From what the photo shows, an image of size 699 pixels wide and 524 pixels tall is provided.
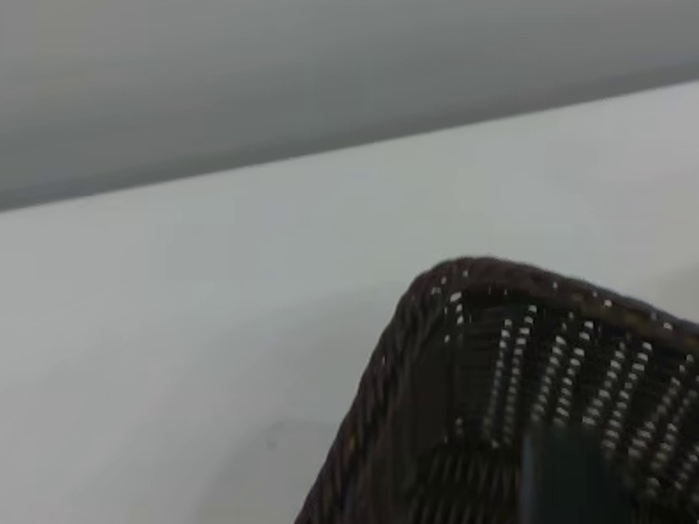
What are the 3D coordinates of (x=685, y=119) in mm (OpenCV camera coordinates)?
(216, -92, 691)

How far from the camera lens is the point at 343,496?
39.3cm

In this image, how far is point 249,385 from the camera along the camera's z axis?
0.540 meters

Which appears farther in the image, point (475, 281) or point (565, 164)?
point (565, 164)

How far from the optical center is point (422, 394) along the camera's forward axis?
46.6cm

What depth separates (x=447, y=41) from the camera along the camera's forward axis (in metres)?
0.694

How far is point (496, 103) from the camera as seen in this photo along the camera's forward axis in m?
0.754

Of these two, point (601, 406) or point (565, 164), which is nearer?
point (601, 406)

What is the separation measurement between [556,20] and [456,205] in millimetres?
166

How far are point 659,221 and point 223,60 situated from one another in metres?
0.276

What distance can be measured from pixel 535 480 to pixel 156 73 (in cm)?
33.1

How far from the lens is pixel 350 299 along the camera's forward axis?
580mm

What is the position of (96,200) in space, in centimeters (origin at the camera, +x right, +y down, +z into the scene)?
(-14.3, -3.5, 61.8)

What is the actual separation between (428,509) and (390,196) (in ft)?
0.688

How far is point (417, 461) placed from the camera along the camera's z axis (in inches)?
19.35

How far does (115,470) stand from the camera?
1.661ft

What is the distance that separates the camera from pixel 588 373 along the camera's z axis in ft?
1.493

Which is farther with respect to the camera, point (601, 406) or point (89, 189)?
point (89, 189)

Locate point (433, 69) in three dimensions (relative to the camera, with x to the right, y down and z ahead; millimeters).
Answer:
(55, -127, 710)

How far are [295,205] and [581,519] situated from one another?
52.7cm

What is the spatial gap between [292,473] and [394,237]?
0.161 meters
